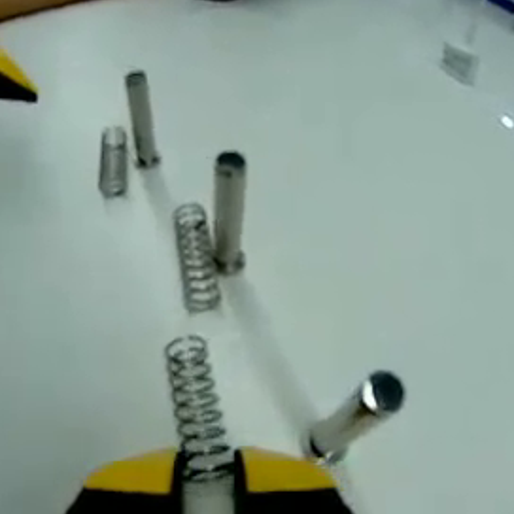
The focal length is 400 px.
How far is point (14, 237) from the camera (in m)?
0.193
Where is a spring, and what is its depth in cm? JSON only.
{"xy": [206, 448], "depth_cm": 12.8}
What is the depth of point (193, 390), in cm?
14.2
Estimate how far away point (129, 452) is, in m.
0.127
